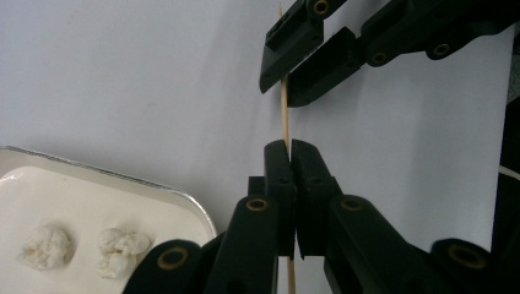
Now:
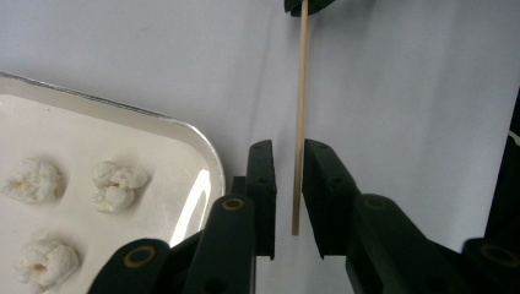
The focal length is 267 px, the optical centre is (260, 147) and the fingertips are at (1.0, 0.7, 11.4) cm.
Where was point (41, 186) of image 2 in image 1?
[51, 253]
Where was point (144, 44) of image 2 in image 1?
[150, 118]
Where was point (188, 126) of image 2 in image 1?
[185, 196]
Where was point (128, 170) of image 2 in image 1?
[131, 237]
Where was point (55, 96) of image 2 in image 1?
[71, 169]
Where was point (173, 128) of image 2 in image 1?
[172, 197]
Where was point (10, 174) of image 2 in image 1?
[25, 242]
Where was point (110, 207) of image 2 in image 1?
[113, 274]
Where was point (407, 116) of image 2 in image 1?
[392, 176]
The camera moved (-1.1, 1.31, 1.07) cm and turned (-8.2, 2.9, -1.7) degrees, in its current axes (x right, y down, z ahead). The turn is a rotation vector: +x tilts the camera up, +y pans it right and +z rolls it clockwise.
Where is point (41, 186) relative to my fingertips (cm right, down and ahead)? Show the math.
Match in image 1: (51, 253)
Lens distortion: small
Corrected for the turn = (51, 253) rotated by (8.2, -2.9, 1.7) degrees = (36, 208)
Shift in y = 208 - 186 = 22 px
Pixels from centre = 208 - 147 = 61 px
Depth = (focal length * move down - pixels from centre * move ahead) / shift = (267 * 1.31 - 61 * 1.07) / 22 = (349.77 - 65.27) / 22 = 284.5 / 22 = 12.9 cm
Right of the camera: about -10.7 cm
Down from the camera: about 2.0 cm
Offset = (right, down, depth) - fingertips = (-10.7, 2.0, 12.9) - (1.0, 0.7, 11.4) = (-11.7, 1.3, 1.5) cm
Between the fingers? no
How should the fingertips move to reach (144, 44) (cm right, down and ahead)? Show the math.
Match in image 1: (150, 118)
Lens distortion: small
Corrected for the turn = (150, 118) rotated by (8.2, -2.9, 1.7) degrees = (132, 74)
Shift in y = 74 - 44 = 30 px
Pixels from centre = 74 - 147 = -73 px
Depth = (focal length * move down - pixels from centre * move ahead) / shift = (267 * 1.31 - (-73) * 1.07) / 30 = (349.77 - (-78.11)) / 30 = 427.88 / 30 = 14.3 cm
Right of the camera = (x - centre x) * depth / focal length = (144 - 260) * 14.3 / 267 = -6.2 cm
Down from the camera = (y - centre y) * depth / focal length = (44 - 147) * 14.3 / 267 = -5.5 cm
Offset = (right, down, depth) - fingertips = (-6.2, -5.5, 14.3) - (1.0, 0.7, 11.4) = (-7.2, -6.2, 2.9) cm
Between the fingers? no
